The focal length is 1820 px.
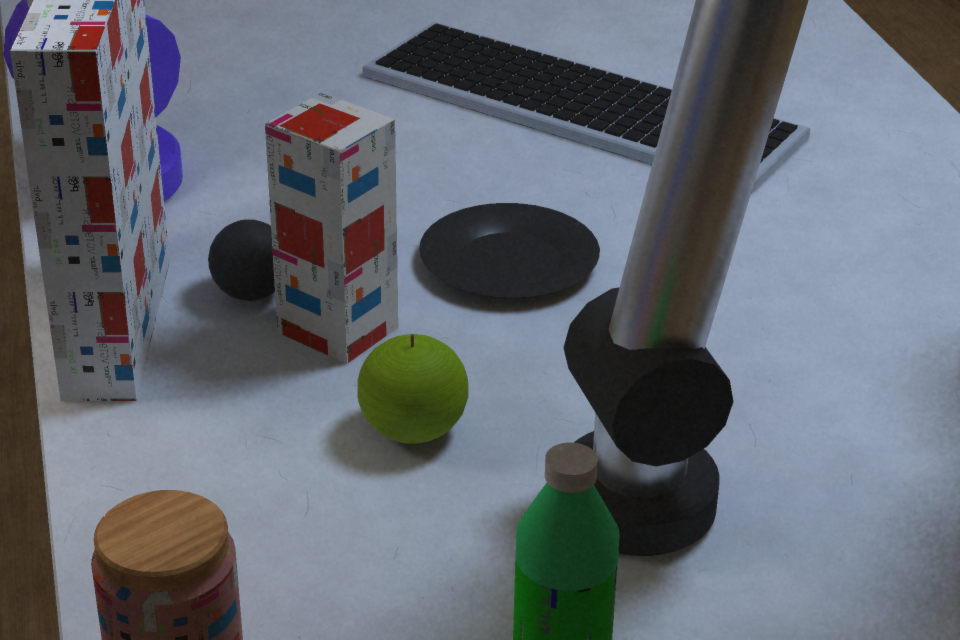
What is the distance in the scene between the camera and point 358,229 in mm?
1378

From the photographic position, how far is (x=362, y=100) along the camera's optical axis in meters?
1.808

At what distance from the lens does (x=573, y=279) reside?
1511 mm

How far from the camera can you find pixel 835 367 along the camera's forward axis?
4.706ft

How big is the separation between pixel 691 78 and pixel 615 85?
2.340 feet

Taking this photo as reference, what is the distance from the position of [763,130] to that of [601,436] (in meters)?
0.249

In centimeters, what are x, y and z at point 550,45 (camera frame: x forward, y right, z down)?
(191.8, 7.4, -28.9)

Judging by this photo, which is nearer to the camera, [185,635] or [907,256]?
[185,635]

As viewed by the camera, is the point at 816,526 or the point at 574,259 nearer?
the point at 816,526

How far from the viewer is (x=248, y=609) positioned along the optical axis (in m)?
1.197

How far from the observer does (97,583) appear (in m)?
1.022

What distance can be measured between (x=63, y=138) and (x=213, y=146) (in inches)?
18.43

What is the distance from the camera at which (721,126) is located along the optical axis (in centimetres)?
109.7

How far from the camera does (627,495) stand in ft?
4.076

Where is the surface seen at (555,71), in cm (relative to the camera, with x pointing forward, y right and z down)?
(182.9, 7.6, -25.0)

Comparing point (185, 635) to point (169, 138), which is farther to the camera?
point (169, 138)

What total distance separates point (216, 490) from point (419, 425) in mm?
152
